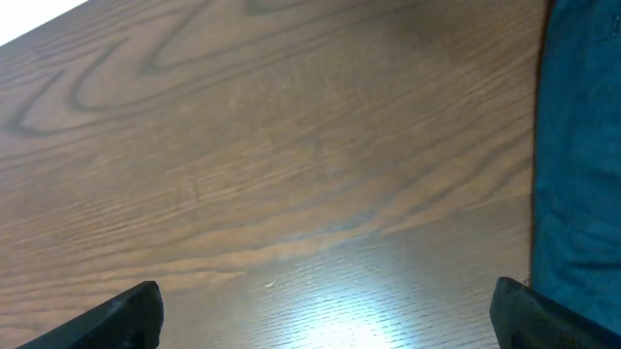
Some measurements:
Prompt: Relative to the TCP, is the navy garment seen at (593, 273) off to the right? Yes or no?
Response: yes

Prompt: how much further forward from fingertips to the navy garment seen at (593, 273)
I need it in inches.
Response: roughly 5.5in

